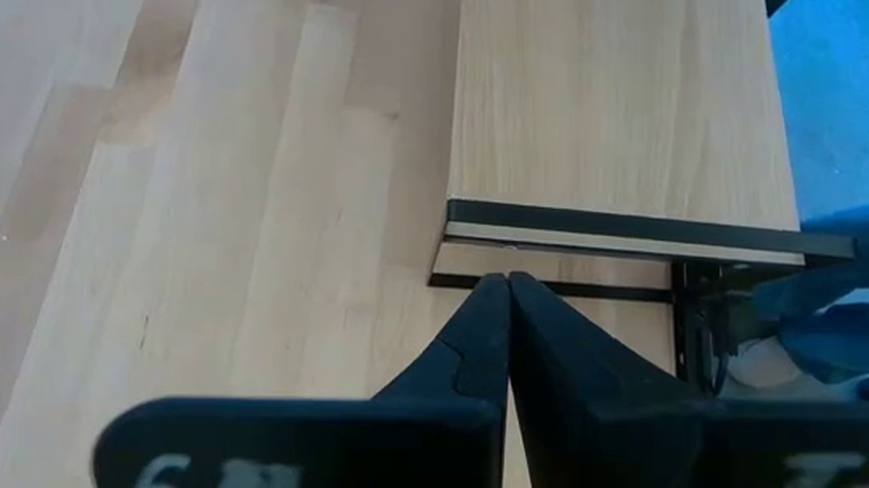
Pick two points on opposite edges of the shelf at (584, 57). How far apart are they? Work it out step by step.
Real size ≈ 19.2 cm
Opposite edges: (459, 49), (771, 70)
Apparent size = √((771 - 459)² + (70 - 49)²) = 313 px
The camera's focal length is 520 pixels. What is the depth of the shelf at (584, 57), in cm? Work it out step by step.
Depth = focal length × real size / apparent size = 520 × 19.2 / 313 = 31.9 cm
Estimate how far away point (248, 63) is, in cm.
44.6
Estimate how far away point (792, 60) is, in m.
1.54
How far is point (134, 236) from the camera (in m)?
0.39
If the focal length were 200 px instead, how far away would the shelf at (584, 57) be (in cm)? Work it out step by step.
Depth = focal length × real size / apparent size = 200 × 19.2 / 313 = 12.3 cm
